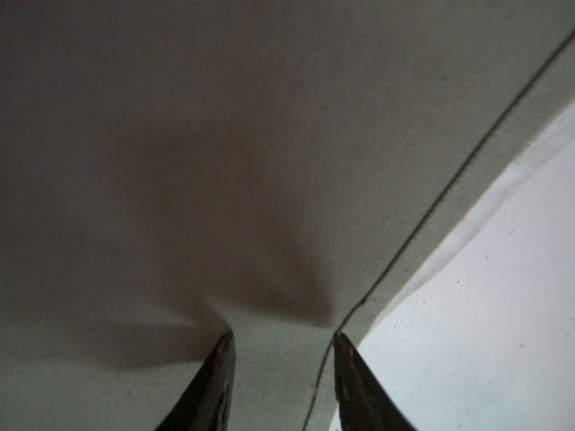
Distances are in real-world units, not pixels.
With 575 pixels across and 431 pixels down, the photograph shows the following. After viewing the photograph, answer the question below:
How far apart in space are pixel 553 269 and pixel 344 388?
0.673 feet

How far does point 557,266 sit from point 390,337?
13.5 cm

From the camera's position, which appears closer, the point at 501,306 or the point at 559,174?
the point at 559,174

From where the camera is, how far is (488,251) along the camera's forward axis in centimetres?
15.5

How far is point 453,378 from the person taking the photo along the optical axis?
0.205m

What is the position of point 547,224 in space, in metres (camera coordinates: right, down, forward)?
(0.167, 0.005, 0.159)

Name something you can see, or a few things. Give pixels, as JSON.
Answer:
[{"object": "canvas", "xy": [197, 149]}]

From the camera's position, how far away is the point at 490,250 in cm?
15.5

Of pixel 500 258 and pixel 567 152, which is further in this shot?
pixel 500 258

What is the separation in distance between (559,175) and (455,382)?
0.553 ft

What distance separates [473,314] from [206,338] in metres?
0.184

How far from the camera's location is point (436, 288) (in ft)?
0.515

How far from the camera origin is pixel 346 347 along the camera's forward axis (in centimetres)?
8.3

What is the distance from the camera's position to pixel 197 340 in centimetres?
11.1

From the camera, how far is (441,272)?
15.1 centimetres

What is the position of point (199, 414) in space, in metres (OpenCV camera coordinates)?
(-0.023, 0.048, 0.062)

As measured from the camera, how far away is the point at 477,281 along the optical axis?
164mm

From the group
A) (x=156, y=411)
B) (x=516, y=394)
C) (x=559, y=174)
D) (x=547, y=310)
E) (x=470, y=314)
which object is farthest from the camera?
(x=516, y=394)
